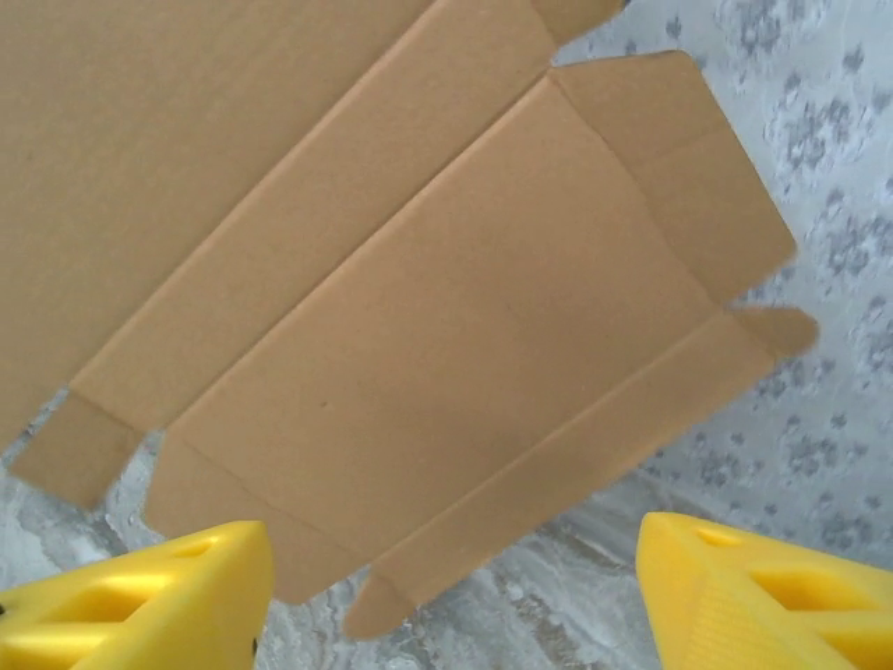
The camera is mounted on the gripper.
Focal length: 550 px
Input: In which direction and by how much should the end effector translate sideways to align with the cardboard @ (x=456, y=313)?
Output: Right by 0.4cm
Input: Find the distance between the cardboard @ (x=456, y=313) and the camera.
(A) 103.4cm (B) 26.3cm (C) 52.1cm
Output: (B)
